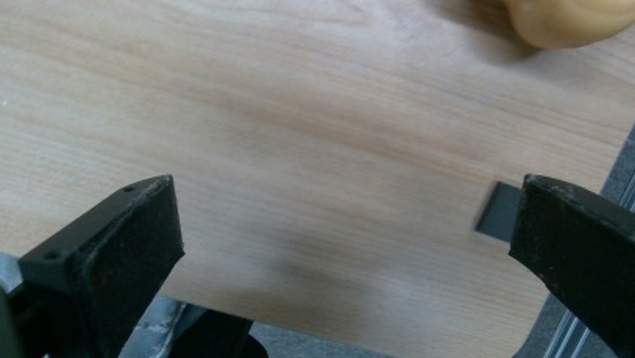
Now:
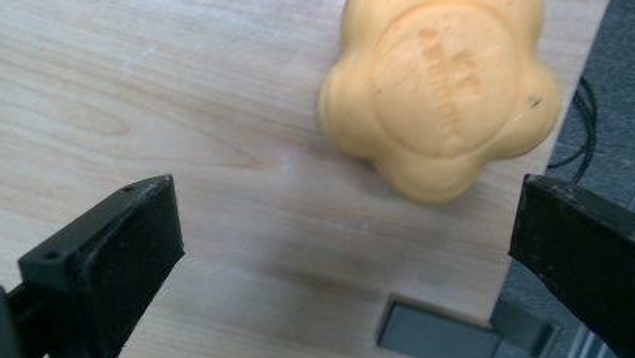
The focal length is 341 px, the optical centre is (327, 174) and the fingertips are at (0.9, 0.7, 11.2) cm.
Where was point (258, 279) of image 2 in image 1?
[356, 154]
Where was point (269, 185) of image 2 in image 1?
[379, 45]
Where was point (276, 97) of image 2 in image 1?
out of view
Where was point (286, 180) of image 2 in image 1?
[399, 40]
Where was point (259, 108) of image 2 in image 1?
out of view
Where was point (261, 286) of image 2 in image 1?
[358, 163]
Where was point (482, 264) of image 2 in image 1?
[595, 145]
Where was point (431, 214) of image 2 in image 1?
[548, 87]
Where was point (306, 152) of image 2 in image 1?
[429, 10]
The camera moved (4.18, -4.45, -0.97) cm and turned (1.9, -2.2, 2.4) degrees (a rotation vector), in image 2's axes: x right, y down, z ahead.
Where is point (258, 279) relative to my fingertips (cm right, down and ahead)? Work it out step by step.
Same point in image 1: (356, 154)
Lens distortion: small
Corrected for the turn = (356, 154) rotated by (-1.9, 2.2, -2.4) degrees = (369, 164)
Shift in y = 164 - 279 = -115 px
Pixels from centre = 164 - 174 = -10 px
Depth = (focal length * move down - pixels from centre * move ahead) / shift = (341 * (-4.45) - (-10) * (-0.97)) / (-115) = (-1517.45 - 9.7) / (-115) = -1527.15 / (-115) = 13.3 cm
Right of the camera = (x - centre x) * depth / focal length = (258 - 327) * 13.3 / 341 = -2.7 cm
Down from the camera = (y - centre y) * depth / focal length = (279 - 174) * 13.3 / 341 = 4.1 cm
Offset = (right, down, depth) - fingertips = (-2.7, 4.1, 13.3) - (0.9, 0.7, 11.2) = (-3.6, 3.4, 2.1) cm
Between the fingers? no
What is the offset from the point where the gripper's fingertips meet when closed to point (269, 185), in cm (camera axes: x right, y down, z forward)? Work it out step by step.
Same point in image 1: (379, 45)
Lens distortion: small
Corrected for the turn = (379, 45) rotated by (-1.9, 2.2, -2.4) degrees = (387, 55)
Shift in y = 55 - 185 = -130 px
Pixels from centre = 55 - 174 = -119 px
Depth = (focal length * move down - pixels from centre * move ahead) / shift = (341 * (-4.45) - (-119) * (-0.97)) / (-130) = (-1517.45 - 115.43) / (-130) = -1632.88 / (-130) = 12.6 cm
Right of the camera = (x - centre x) * depth / focal length = (269 - 327) * 12.6 / 341 = -2.1 cm
Down from the camera = (y - centre y) * depth / focal length = (185 - 174) * 12.6 / 341 = 0.4 cm
Offset = (right, down, depth) - fingertips = (-2.1, 0.4, 12.6) - (0.9, 0.7, 11.2) = (-3.0, -0.3, 1.4) cm
Between the fingers? maybe
